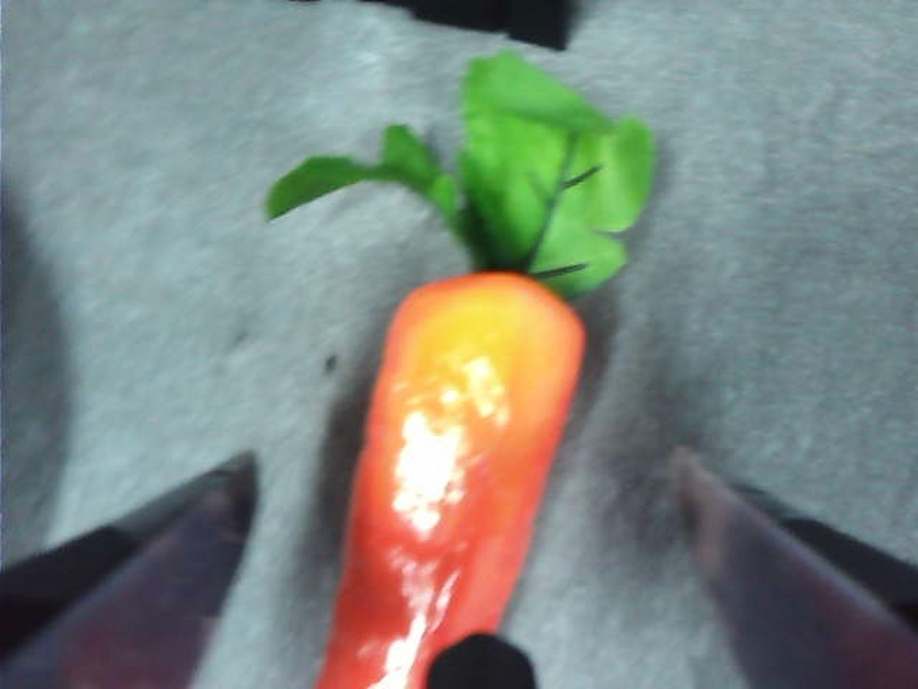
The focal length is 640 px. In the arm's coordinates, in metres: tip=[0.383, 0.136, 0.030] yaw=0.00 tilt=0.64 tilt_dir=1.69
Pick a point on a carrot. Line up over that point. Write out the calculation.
Carrot: pixel (462, 460)
Spot straight below the gripper: (469, 467)
Error right in the image ≈ 0.000 m
Error up in the image ≈ 0.000 m
Image right, in the arm's axes = (cos(yaw), sin(yaw)) = (cos(0.00), sin(0.00)) = (1.000, 0.000)
Image up, in the arm's axes = (-sin(yaw), cos(yaw)) = (0.000, 1.000)
Move = error right × image right + error up × image up = 0.000 × (1.000, 0.000) + 0.000 × (0.000, 1.000) = (0.000, 0.000) m
Target = tip + move = (0.383, 0.136) + (0.000, 0.000) = (0.383, 0.136) m
Distance to move = √(0.000² + 0.000²) = 0.000 m
Lined up already (within 0.02 m)? 0.000 < 0.02, so yes
